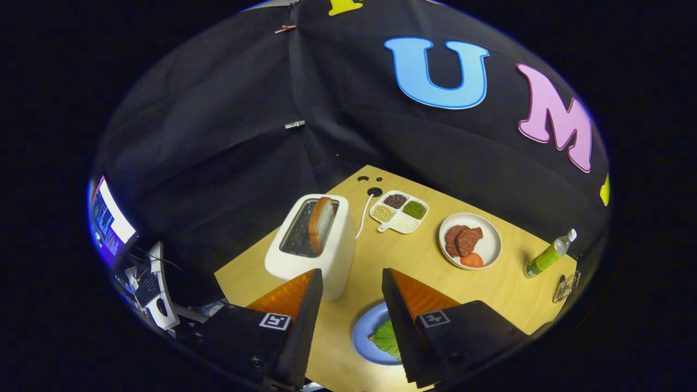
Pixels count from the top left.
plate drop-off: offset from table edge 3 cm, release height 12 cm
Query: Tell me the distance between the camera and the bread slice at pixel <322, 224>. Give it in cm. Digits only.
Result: 29.3
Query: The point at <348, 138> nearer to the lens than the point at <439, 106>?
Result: No.
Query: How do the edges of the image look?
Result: Dark and vignetted
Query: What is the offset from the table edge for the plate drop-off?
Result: The offset from the table edge is 3 cm.
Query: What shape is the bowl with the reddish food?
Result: The bowl is round.
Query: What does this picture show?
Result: A fisheye view past two gripper jaws shows a wooden table with a toaster holding bread, a divided dish, a bowl of food, a bottle and a blue plate, in front of a black curtain with colourful letters.
